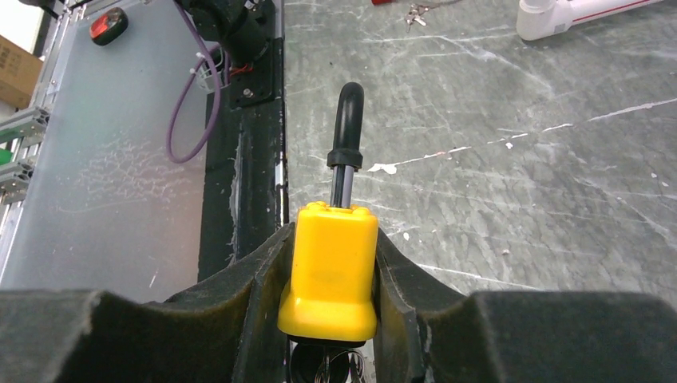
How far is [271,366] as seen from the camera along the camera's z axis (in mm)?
100

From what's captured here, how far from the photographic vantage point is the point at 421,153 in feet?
1.276

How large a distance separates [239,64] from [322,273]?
0.497 metres

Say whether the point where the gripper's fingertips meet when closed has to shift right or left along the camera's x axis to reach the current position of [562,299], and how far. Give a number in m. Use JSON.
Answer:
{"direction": "right", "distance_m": 0.027}

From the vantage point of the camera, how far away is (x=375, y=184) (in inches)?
15.51

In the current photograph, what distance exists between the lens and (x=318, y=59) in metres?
0.493

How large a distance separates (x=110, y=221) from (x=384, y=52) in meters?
0.464

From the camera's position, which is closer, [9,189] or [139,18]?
[9,189]

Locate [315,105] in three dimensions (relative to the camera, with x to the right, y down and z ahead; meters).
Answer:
(-0.039, -0.113, 0.464)

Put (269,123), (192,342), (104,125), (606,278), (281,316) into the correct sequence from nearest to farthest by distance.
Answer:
1. (192,342)
2. (281,316)
3. (606,278)
4. (269,123)
5. (104,125)

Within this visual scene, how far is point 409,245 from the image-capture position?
0.357 metres

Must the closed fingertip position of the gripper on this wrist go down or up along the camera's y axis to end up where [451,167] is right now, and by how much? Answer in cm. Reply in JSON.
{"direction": "up", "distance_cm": 4.2}

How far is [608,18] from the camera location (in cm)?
37.3

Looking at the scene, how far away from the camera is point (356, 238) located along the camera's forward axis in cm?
9.4

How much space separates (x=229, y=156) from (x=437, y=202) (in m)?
0.285

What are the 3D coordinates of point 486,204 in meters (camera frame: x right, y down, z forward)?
(0.142, 0.015, 0.346)

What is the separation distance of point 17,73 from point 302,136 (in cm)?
268.3

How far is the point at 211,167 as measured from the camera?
18.86 inches

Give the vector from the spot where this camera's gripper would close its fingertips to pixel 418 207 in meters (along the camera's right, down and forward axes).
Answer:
(0.084, 0.000, 0.219)

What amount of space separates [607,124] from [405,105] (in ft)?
0.671

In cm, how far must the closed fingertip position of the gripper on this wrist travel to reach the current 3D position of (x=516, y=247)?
24.4

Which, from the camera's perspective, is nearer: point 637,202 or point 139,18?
point 637,202

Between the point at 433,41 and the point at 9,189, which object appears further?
the point at 9,189

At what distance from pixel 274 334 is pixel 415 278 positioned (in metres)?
0.047

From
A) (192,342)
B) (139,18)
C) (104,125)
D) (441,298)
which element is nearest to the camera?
(192,342)

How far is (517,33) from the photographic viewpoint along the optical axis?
403 mm

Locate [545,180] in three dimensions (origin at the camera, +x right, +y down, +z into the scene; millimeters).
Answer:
(196, -9, 336)
